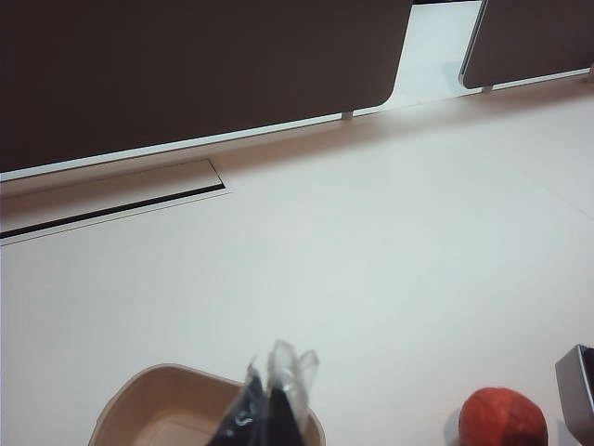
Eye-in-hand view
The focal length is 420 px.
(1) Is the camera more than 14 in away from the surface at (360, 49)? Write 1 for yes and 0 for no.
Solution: 1
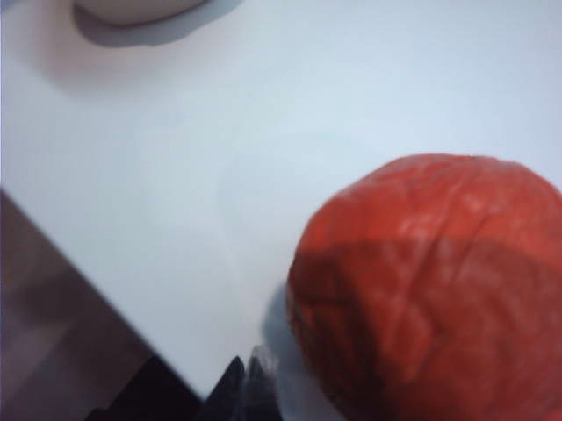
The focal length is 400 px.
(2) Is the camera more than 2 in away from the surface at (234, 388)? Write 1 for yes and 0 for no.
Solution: 1
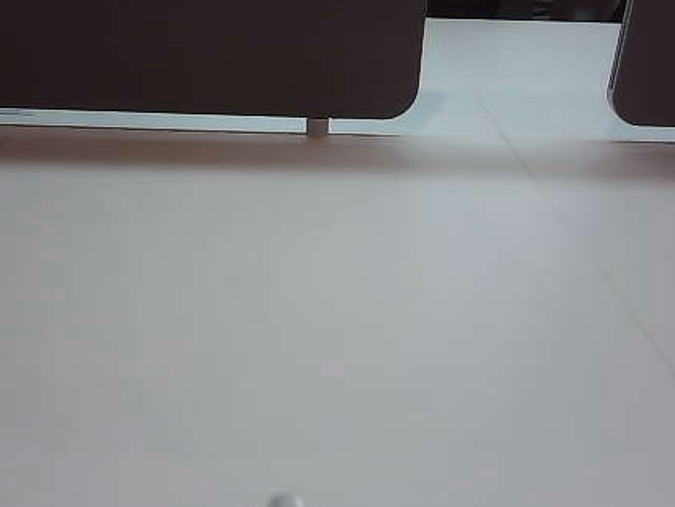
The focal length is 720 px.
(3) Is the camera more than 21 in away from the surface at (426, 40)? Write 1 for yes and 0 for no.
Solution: 1
